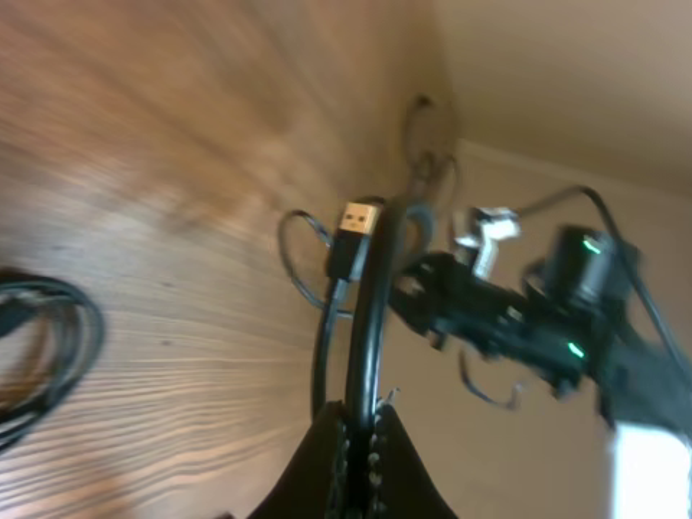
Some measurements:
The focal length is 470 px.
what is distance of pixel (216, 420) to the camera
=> I'd estimate 19.8 inches.
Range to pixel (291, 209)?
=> I'd say 19.4 inches.
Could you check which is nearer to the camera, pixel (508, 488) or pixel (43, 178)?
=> The nearer one is pixel (43, 178).
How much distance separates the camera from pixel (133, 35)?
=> 10.8 inches, roughly.
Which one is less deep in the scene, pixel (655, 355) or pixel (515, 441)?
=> The nearer one is pixel (655, 355).
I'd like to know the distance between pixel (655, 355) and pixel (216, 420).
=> Roughly 16.4 inches in a straight line.
